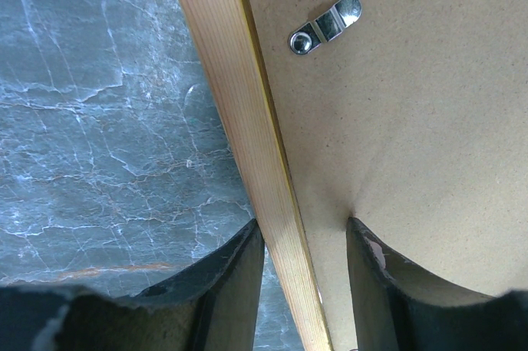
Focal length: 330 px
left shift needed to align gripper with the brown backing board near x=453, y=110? No.
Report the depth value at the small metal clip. 0.106m.
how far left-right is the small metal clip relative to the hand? Right: 0.006m.
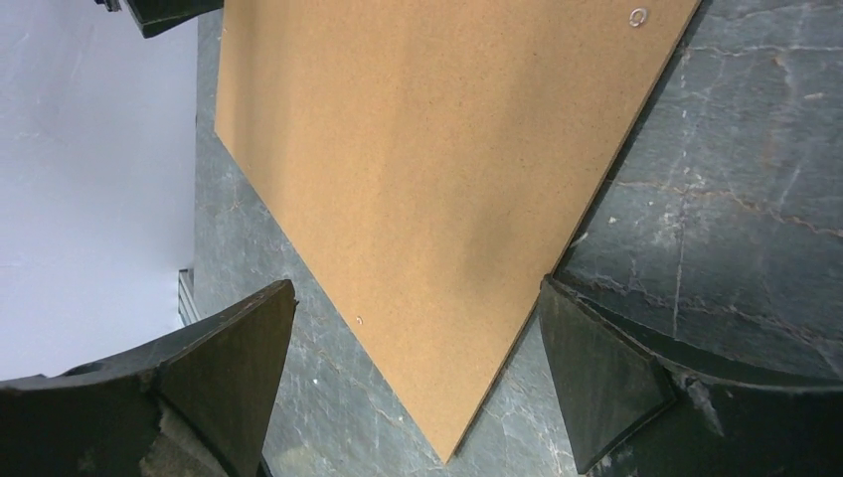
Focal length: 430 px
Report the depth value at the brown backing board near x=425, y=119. 0.190m.
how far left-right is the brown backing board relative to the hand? Right: 0.004m.
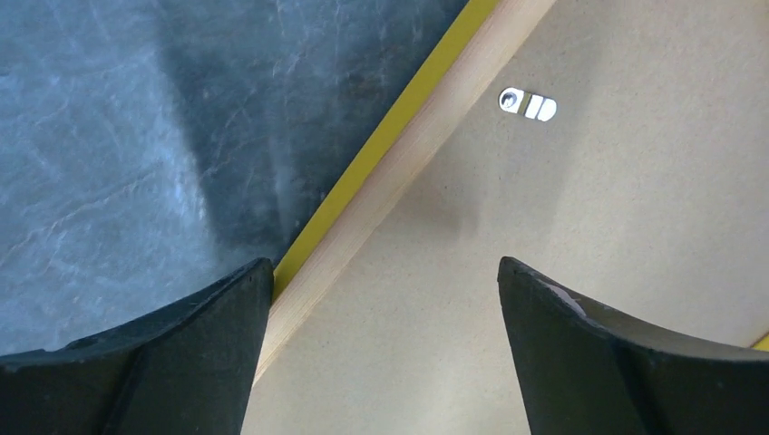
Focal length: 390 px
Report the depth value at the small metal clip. 0.148m.
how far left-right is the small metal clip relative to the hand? Right: 0.053m.
